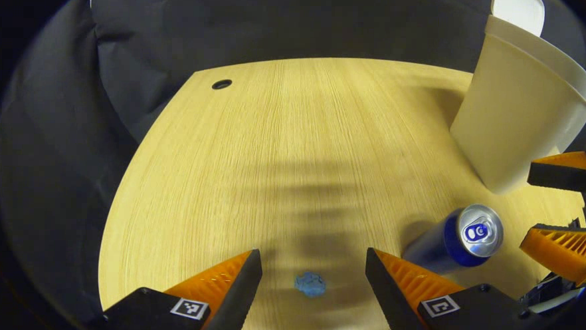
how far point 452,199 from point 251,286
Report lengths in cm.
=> Somewhere around 27.7 centimeters.
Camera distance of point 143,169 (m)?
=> I'd estimate 0.307 meters.
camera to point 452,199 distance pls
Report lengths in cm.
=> Roughly 23.2 centimeters from the viewpoint.
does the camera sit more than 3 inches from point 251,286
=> yes
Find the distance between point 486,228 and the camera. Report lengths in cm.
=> I'd say 11.1 centimeters.
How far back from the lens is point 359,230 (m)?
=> Roughly 0.224 meters from the viewpoint.
